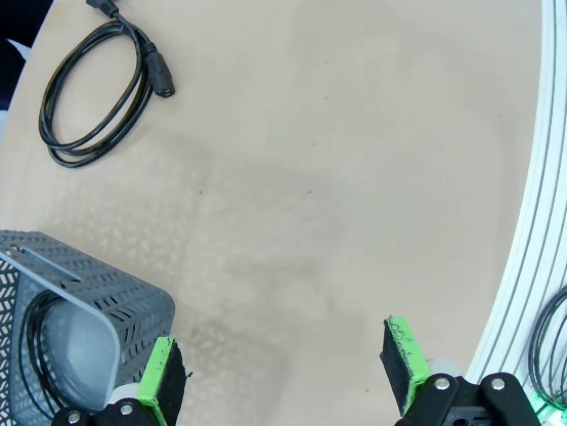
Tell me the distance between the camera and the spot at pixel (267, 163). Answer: about 338 millimetres
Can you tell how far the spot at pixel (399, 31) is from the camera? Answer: about 329 millimetres
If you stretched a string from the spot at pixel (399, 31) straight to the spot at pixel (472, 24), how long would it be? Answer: about 86 millimetres
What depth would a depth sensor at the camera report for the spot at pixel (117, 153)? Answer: about 351 millimetres
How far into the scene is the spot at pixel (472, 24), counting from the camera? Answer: about 322 millimetres
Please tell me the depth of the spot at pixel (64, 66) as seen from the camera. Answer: about 350 millimetres
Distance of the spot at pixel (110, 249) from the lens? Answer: about 350 millimetres
